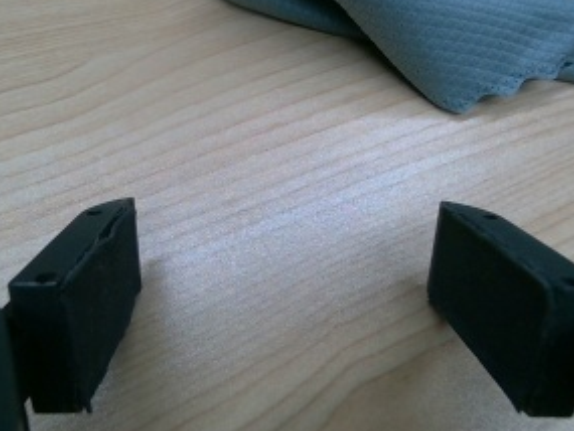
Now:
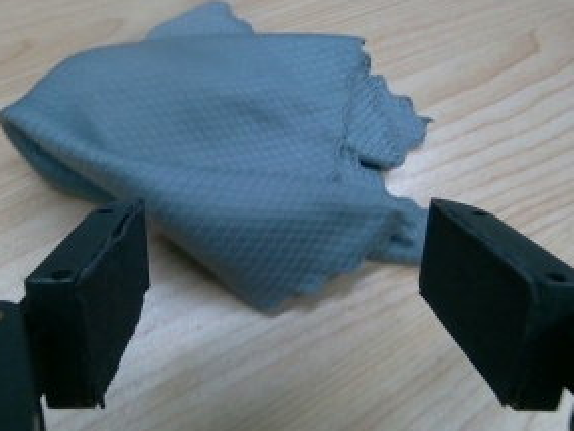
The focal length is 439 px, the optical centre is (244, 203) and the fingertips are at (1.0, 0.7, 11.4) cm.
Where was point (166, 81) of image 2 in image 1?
out of view
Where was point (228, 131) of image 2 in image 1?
out of view
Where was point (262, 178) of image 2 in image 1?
out of view
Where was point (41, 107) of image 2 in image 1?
out of view
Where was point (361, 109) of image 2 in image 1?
out of view
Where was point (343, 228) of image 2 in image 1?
[546, 32]
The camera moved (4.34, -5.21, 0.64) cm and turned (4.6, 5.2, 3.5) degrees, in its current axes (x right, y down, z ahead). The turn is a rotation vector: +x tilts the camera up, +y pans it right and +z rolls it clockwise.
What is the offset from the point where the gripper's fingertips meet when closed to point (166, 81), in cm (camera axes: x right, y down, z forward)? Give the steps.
Same point in image 1: out of view, so can't triangulate
Depth ≈ 14.3 cm
Right of the camera = (x - centre x) * depth / focal length = (166 - 244) * 14.3 / 439 = -2.5 cm
Down from the camera = (y - centre y) * depth / focal length = (81 - 203) * 14.3 / 439 = -4.0 cm
From the fingertips = (right, down, depth) - fingertips = (-2.5, -4.0, 14.3) - (1.0, 0.7, 11.4) = (-3.5, -4.7, 2.9) cm
Between the fingers? no
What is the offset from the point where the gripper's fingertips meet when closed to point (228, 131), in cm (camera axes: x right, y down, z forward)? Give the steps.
Same point in image 1: out of view, so can't triangulate
Depth ≈ 14.4 cm
Right of the camera = (x - centre x) * depth / focal length = (228 - 244) * 14.4 / 439 = -0.5 cm
Down from the camera = (y - centre y) * depth / focal length = (131 - 203) * 14.4 / 439 = -2.4 cm
From the fingertips = (right, down, depth) - fingertips = (-0.5, -2.4, 14.4) - (1.0, 0.7, 11.4) = (-1.5, -3.1, 3.0) cm
Between the fingers? no
